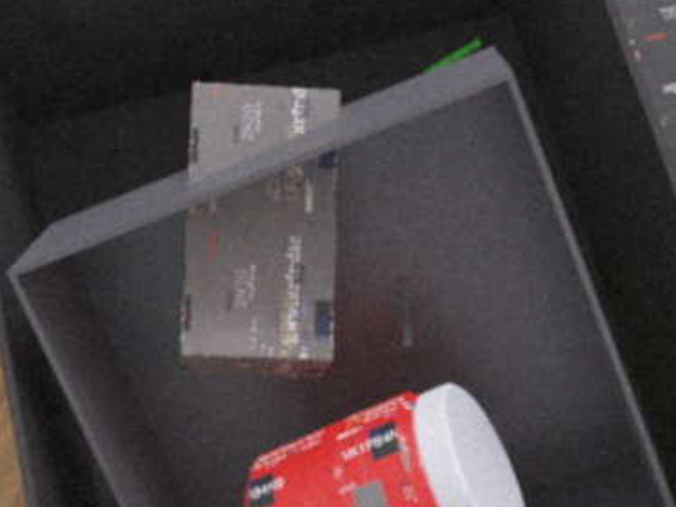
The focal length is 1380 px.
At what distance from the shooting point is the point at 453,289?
25.32 inches

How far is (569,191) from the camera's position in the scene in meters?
0.777

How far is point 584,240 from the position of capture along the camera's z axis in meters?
0.767

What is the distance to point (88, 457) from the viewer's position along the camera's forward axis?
2.373ft
